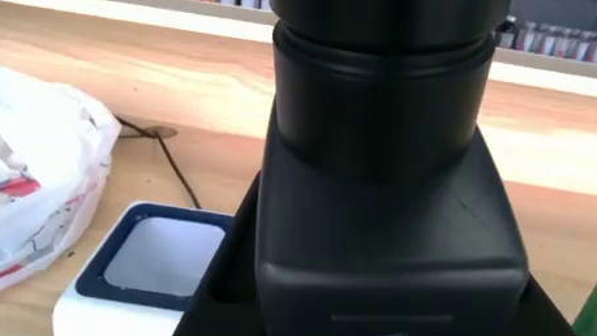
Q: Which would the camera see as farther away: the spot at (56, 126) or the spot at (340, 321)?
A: spot at (56, 126)
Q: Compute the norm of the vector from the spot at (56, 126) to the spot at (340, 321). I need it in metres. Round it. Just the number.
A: 0.52
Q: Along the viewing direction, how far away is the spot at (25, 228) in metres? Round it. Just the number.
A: 0.37
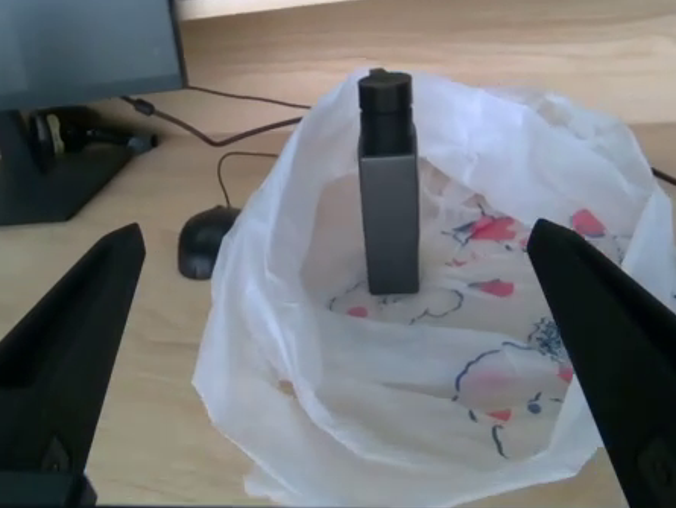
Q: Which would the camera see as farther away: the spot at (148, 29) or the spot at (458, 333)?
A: spot at (148, 29)
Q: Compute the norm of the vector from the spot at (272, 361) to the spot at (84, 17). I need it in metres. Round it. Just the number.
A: 0.44
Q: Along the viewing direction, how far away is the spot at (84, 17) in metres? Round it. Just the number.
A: 0.49
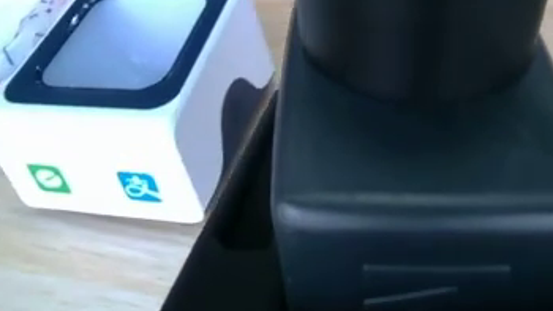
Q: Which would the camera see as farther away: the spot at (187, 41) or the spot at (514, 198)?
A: spot at (187, 41)
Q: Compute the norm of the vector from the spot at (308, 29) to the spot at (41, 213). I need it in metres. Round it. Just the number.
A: 0.25
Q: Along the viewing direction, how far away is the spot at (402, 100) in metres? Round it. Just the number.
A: 0.07
